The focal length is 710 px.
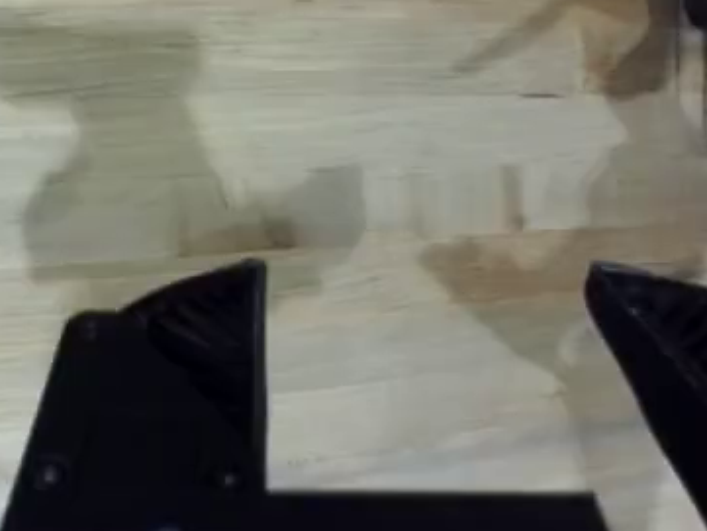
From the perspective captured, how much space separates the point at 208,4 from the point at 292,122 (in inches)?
3.26

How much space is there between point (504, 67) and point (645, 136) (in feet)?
0.418

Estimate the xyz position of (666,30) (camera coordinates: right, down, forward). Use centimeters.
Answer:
(22.0, -16.7, 53.2)

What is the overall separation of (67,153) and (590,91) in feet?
1.153

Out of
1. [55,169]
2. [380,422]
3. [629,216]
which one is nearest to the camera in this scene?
[55,169]

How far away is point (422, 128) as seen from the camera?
18.19 inches

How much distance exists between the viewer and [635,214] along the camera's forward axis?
21.37 inches

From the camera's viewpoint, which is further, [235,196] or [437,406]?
[437,406]

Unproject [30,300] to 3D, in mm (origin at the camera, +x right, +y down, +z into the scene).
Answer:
(-178, 20, 377)

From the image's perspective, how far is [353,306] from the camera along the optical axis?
461 millimetres

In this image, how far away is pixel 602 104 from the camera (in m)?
0.517

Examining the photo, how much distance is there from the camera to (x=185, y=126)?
39.9 centimetres

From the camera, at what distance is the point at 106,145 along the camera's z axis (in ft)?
1.254

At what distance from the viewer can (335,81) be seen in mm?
433

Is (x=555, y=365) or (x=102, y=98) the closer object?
(x=102, y=98)

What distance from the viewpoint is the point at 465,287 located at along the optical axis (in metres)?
0.492

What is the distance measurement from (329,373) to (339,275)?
0.209ft

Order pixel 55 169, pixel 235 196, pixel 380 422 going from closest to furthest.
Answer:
1. pixel 55 169
2. pixel 235 196
3. pixel 380 422

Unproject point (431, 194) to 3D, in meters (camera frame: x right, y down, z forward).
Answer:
(0.050, -0.046, 0.472)

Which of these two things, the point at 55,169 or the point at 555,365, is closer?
the point at 55,169

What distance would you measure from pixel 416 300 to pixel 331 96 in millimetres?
144

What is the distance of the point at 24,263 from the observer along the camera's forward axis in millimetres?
373

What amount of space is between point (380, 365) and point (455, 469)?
0.099 metres
